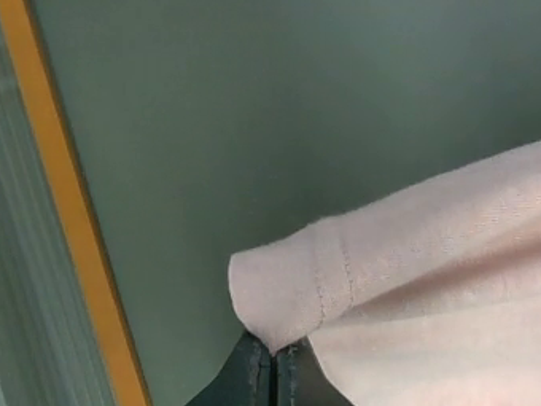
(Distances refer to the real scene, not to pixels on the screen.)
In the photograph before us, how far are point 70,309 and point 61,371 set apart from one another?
4.7 cm

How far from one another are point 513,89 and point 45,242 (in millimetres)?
329

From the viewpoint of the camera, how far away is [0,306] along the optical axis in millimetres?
450

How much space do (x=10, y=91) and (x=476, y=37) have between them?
317 millimetres

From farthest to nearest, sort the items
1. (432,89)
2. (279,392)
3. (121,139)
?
(121,139)
(432,89)
(279,392)

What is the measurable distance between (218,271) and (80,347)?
11.6cm

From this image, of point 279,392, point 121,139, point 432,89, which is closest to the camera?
point 279,392

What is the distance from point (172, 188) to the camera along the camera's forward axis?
16.89 inches

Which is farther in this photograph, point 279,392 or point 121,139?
point 121,139

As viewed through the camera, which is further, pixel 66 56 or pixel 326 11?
pixel 66 56

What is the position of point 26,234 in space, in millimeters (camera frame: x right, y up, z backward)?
(-176, -23, -445)

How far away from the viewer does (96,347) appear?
432mm

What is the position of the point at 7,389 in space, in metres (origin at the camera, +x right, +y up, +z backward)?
(-0.195, -0.138, -0.448)

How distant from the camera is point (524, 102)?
384 mm

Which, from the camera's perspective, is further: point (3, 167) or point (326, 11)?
point (3, 167)

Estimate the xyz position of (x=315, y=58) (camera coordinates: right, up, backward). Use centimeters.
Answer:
(2.9, 9.2, -40.9)

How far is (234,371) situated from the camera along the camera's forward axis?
10.8 cm

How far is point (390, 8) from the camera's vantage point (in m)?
0.401

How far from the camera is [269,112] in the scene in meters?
0.415

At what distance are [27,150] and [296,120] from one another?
193mm

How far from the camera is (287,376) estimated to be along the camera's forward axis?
4.15 inches

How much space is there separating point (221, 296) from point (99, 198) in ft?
0.366

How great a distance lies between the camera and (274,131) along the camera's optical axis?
41.4cm
